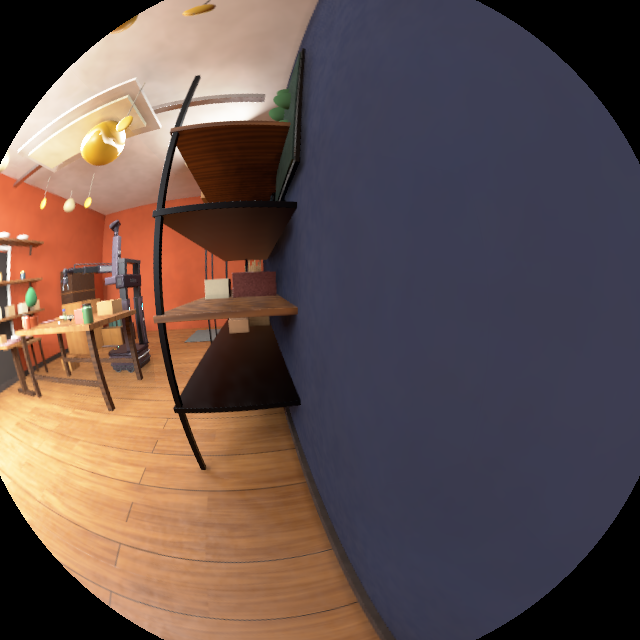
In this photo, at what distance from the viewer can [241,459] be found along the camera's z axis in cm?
103.0

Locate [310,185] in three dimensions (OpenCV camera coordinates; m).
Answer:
(-0.031, -0.433, 0.598)

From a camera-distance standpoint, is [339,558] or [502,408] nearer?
[502,408]

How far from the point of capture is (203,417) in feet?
4.553

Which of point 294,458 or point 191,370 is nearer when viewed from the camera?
point 294,458

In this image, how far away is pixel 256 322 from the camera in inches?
101.21

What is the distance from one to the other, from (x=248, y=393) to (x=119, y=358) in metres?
2.036

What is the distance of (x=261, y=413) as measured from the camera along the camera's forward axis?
1.531m

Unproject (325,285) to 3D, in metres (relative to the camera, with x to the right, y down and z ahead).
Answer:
(0.014, -0.085, 0.522)

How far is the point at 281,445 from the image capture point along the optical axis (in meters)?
1.190

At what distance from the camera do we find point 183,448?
1.018m

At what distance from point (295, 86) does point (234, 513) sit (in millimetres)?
2061

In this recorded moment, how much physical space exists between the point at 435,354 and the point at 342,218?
317 mm

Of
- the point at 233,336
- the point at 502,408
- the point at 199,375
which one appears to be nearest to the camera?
the point at 502,408

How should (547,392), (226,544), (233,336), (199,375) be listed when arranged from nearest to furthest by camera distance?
(547,392) → (226,544) → (199,375) → (233,336)

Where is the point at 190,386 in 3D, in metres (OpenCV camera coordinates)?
(-0.727, 0.374, 1.014)

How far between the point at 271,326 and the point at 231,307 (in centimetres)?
164.0

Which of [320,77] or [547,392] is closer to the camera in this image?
[547,392]

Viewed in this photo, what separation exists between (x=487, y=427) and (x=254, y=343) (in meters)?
1.879

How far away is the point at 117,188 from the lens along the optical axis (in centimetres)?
223.3

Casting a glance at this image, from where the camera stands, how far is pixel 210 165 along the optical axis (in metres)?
0.958

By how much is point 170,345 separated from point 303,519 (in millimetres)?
3515

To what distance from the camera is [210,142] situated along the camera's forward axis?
0.726 m
